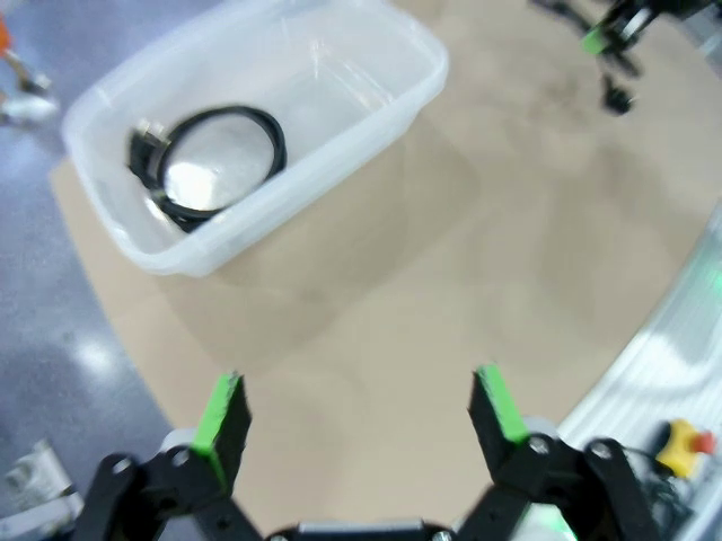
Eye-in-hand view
1. Relative to the camera, is the spot at pixel (x=688, y=320) farther off than the spot at pixel (x=89, y=82)?
No.
2. Compare the depth of the spot at pixel (x=182, y=320) and the spot at pixel (x=38, y=91). Which is farther?
It would be the spot at pixel (x=38, y=91).
3. Depth reading at the spot at pixel (x=475, y=356)? No need to be exact.
It's about 387 millimetres away.
